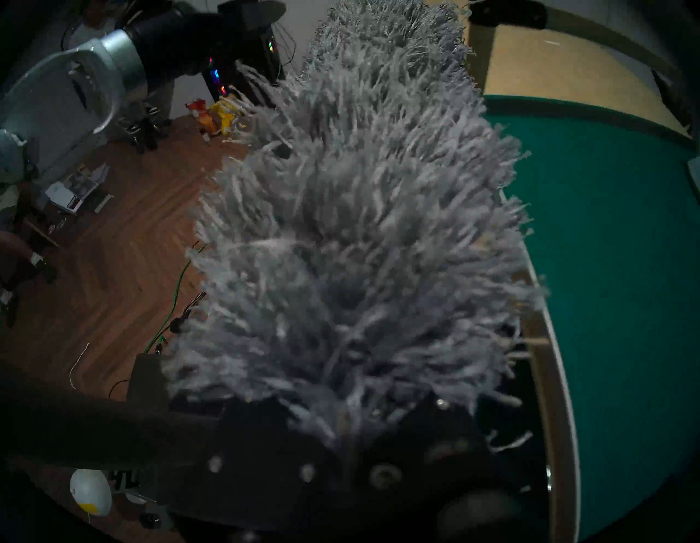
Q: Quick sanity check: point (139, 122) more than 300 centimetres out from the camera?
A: no
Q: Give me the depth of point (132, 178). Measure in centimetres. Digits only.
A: 165.3
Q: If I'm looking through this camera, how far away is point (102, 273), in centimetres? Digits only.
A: 125.3
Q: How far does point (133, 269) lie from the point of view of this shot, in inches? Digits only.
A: 48.3
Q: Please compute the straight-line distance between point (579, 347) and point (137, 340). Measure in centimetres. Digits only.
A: 138.4
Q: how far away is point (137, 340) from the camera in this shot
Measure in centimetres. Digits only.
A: 102.6
